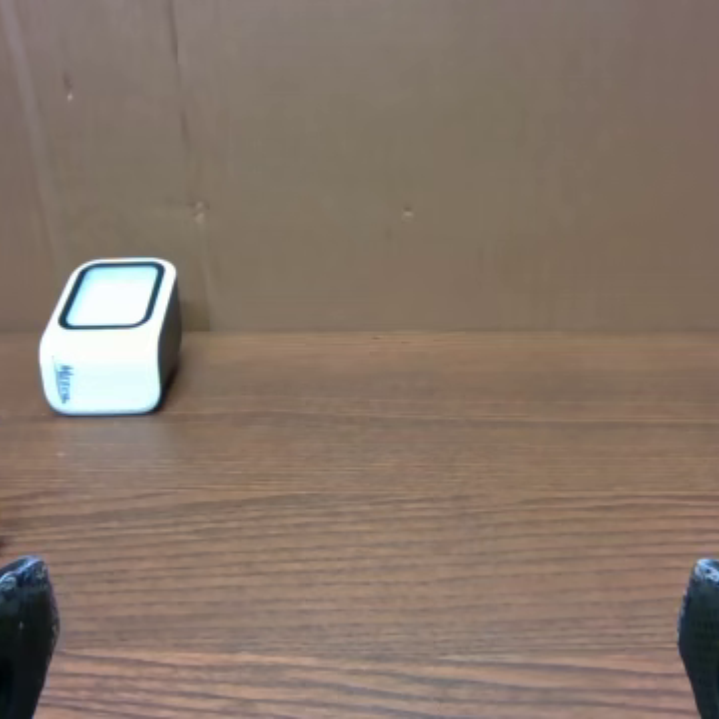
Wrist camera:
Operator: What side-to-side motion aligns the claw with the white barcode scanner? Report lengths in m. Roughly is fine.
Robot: With respect to the gripper tips, the lateral displacement of the white barcode scanner is 0.19 metres to the left.
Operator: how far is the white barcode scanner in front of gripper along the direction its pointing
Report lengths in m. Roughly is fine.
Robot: For the fingertips to be even with the white barcode scanner, the arm must advance 0.38 metres.
